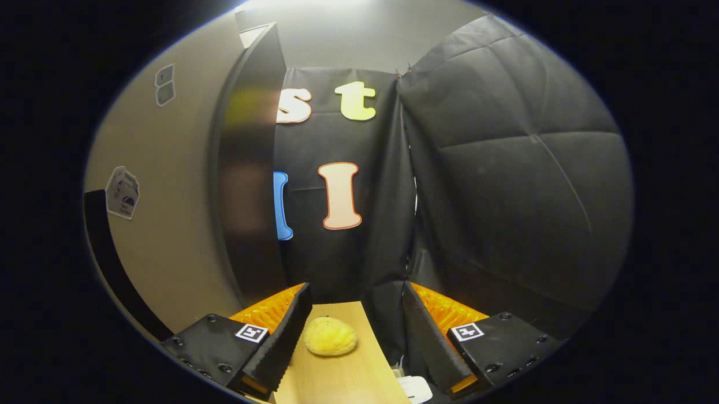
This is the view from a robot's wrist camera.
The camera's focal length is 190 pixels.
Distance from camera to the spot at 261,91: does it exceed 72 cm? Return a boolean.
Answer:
False
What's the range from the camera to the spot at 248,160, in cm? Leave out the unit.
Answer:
31.2
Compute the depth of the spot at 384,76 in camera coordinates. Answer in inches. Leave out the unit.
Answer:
29.4
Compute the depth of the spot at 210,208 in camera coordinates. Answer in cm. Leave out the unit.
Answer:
19.6
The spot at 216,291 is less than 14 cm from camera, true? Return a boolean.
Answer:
False
